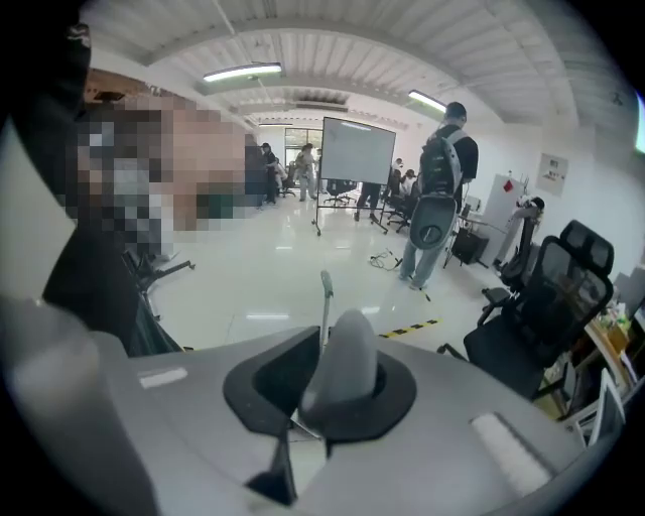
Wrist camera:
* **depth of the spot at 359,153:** 2.04 meters.
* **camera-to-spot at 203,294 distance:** 1.16 meters.
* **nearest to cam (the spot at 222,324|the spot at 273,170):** The spot at 222,324.
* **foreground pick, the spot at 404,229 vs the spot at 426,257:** The spot at 426,257.
